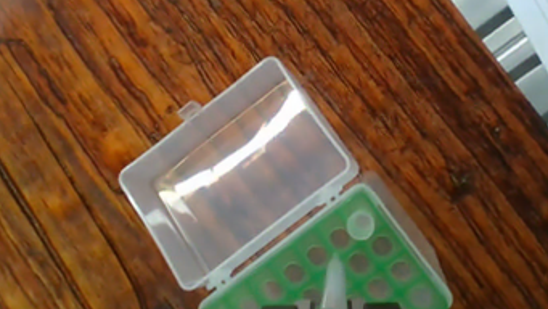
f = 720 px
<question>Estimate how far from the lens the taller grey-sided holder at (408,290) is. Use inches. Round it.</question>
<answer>approximately 16 in</answer>
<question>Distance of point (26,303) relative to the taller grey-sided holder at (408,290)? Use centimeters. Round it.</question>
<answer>approximately 33 cm</answer>
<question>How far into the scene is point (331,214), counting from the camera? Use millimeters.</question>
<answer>approximately 412 mm</answer>
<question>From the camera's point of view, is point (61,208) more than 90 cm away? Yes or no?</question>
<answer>no</answer>
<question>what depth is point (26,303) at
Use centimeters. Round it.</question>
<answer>approximately 60 cm</answer>
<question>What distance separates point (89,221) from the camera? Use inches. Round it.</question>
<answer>approximately 23 in</answer>
